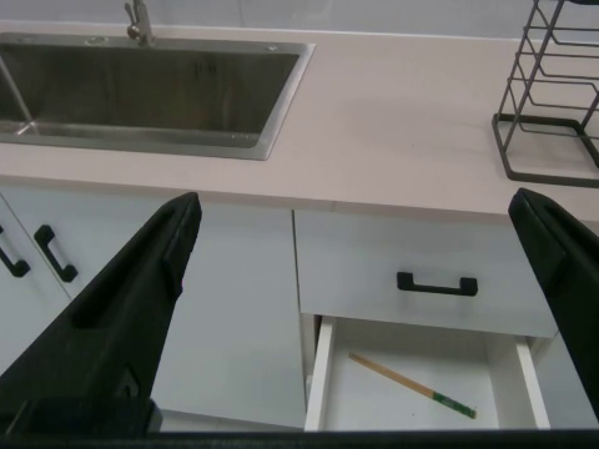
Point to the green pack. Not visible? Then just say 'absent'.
absent

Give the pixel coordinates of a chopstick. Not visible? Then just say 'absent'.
(412, 384)

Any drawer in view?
Yes

